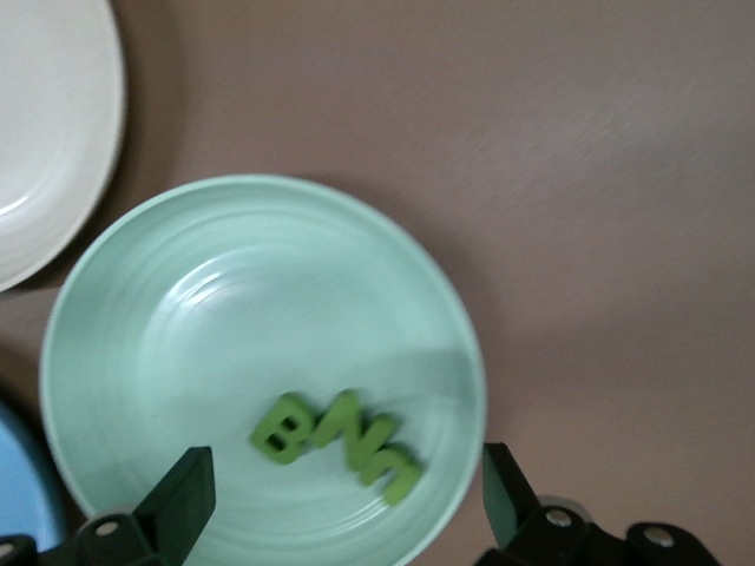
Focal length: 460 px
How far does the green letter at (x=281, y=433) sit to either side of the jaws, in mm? Left 36 mm
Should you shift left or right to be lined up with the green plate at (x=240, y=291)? Left
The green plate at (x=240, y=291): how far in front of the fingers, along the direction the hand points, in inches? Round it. 2 in
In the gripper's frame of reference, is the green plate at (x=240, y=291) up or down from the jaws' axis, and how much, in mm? Up 50 mm
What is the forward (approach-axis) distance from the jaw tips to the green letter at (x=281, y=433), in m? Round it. 0.05 m
